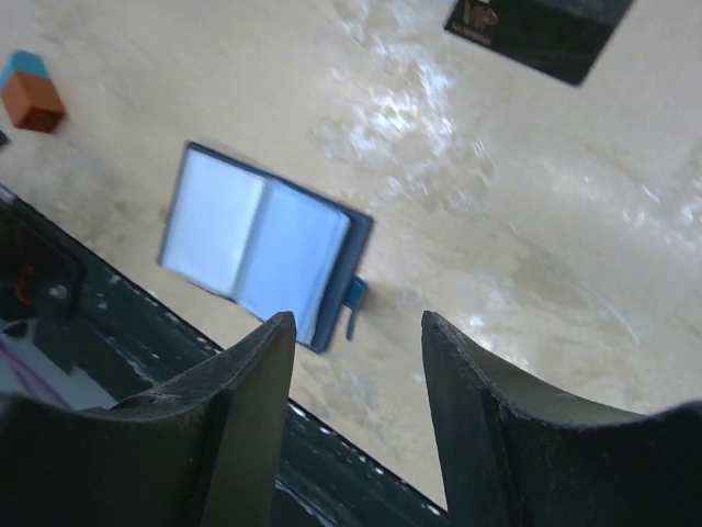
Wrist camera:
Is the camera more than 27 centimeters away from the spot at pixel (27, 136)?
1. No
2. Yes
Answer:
2
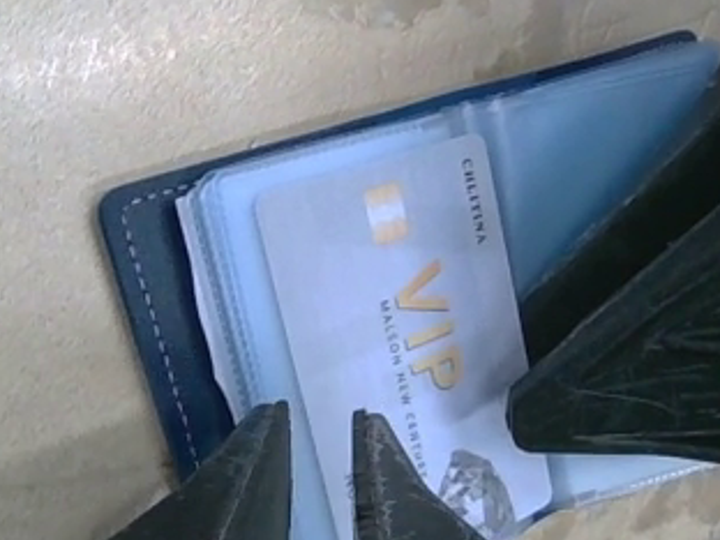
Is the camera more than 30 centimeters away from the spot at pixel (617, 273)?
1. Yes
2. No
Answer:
2
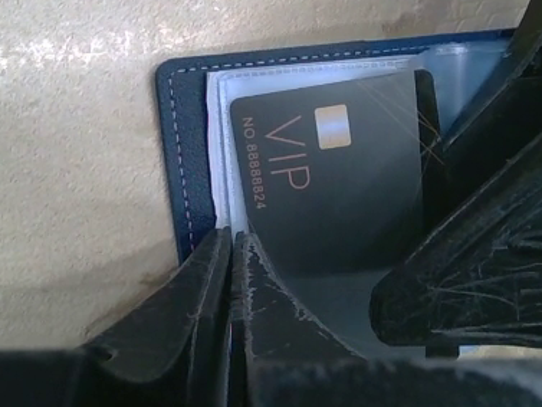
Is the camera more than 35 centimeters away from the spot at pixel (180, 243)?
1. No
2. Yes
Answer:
1
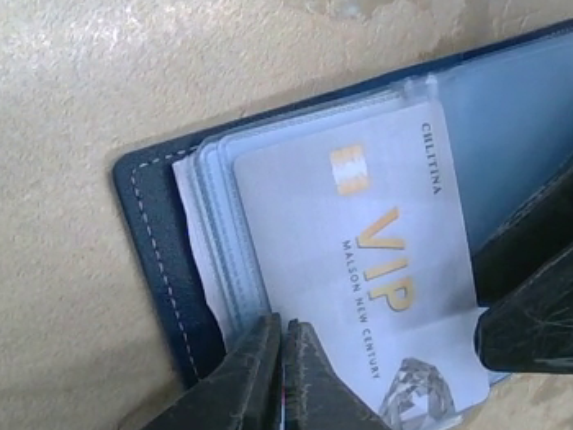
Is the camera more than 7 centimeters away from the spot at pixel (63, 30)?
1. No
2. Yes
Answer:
2
